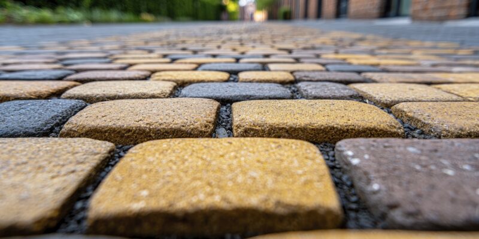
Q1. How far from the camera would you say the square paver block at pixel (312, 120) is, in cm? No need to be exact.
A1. I'd say 34 centimeters.

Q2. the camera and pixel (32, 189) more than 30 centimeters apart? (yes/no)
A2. No

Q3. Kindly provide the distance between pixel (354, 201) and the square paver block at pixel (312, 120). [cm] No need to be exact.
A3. About 11 centimeters, straight-line.

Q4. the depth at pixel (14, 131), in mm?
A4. Approximately 324 millimeters.

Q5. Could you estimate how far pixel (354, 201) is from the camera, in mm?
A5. About 239 millimeters from the camera.

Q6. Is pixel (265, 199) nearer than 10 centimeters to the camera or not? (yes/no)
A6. No

